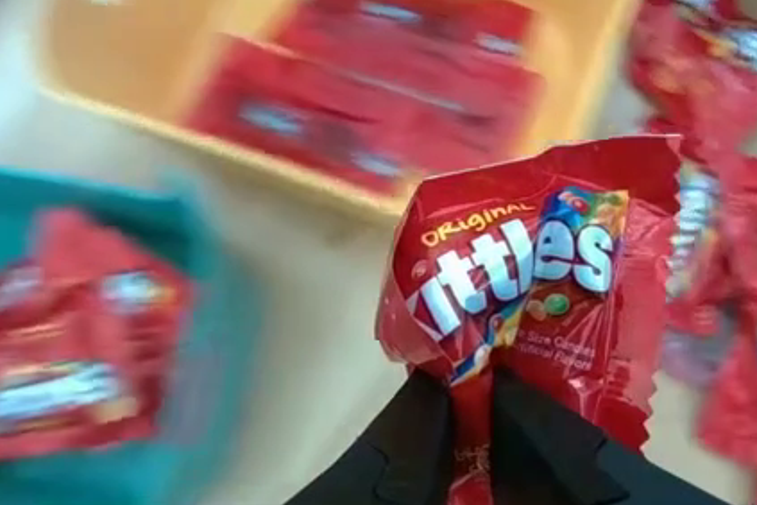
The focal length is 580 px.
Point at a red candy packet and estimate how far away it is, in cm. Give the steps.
Position in the image: (720, 77)
Endpoints: (659, 109), (750, 18)
Size in pixels = √((750 - 659)² + (109 - 18)²) = 129 px
Physical size ≈ 5.3 cm
Distance from the camera = focal length · physical size / size in pixels = 580 · 5.3 / 129 = 23.8 cm
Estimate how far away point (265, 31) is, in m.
0.28
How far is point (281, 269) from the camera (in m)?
0.26
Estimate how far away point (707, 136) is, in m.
0.24
